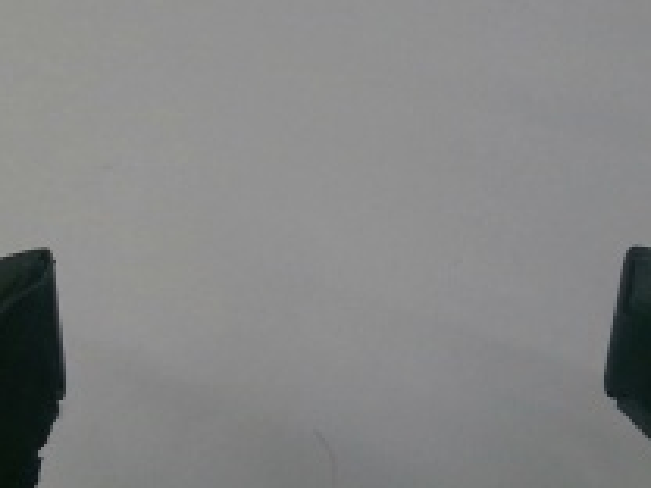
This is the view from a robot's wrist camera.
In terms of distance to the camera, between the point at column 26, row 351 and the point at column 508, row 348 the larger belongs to the point at column 508, row 348.
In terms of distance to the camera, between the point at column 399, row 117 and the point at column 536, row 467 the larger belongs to the point at column 399, row 117.
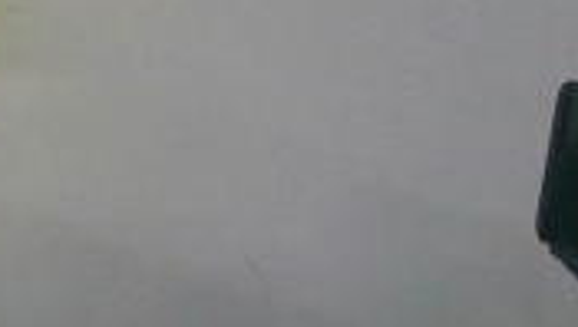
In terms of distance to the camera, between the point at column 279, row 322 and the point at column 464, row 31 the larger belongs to the point at column 464, row 31.
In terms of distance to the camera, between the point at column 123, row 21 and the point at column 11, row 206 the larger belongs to the point at column 123, row 21.
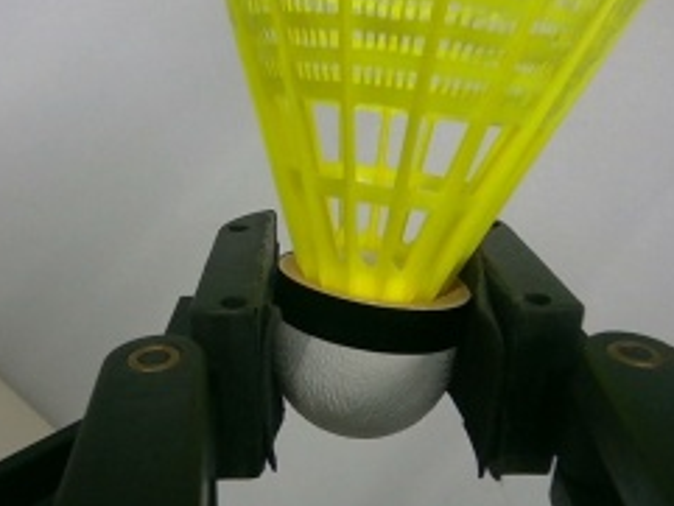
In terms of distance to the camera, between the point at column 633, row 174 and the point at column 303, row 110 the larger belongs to the point at column 633, row 174.
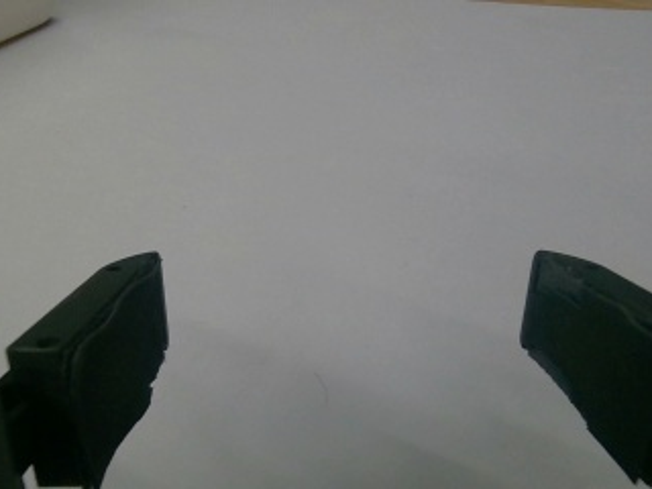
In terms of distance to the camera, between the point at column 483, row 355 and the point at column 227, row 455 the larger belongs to the point at column 483, row 355.
